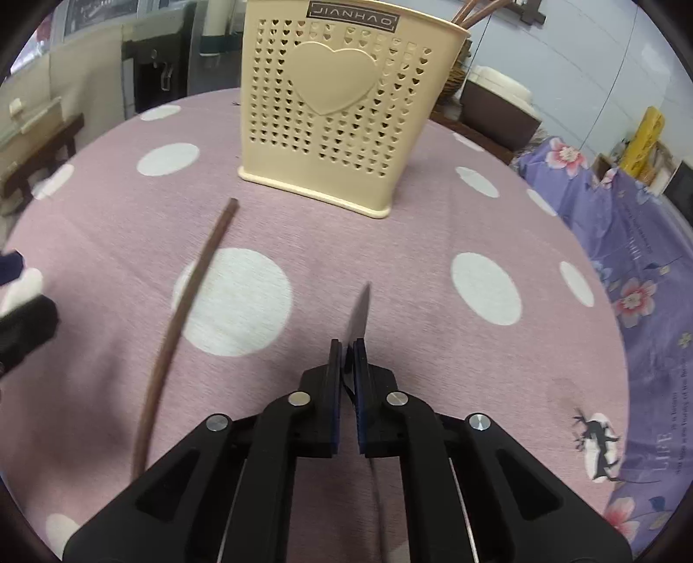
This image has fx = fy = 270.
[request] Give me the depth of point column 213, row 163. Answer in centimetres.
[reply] Depth: 21.0 centimetres.
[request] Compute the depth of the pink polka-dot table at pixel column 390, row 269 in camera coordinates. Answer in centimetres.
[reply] About 17.5 centimetres from the camera.
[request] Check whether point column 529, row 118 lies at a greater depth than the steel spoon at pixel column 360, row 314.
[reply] Yes.
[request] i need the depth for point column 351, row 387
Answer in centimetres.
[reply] 11.5 centimetres, roughly.
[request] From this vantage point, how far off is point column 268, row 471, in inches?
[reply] 1.9 inches, roughly.
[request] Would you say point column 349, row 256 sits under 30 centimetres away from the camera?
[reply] Yes.
